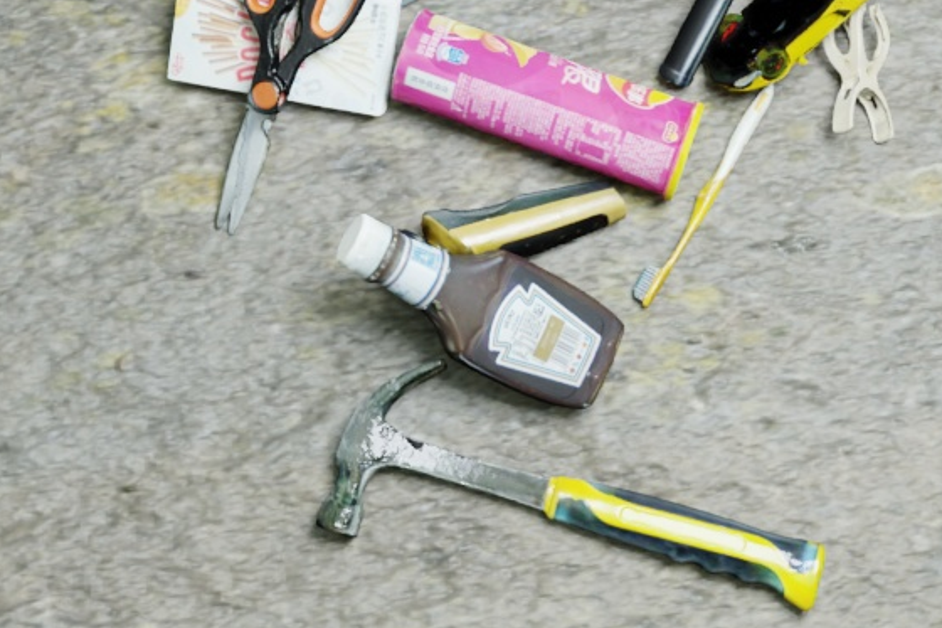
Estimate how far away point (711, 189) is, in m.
1.082
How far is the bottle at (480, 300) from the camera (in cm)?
100.3
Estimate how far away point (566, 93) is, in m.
1.044
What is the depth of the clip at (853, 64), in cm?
110.7
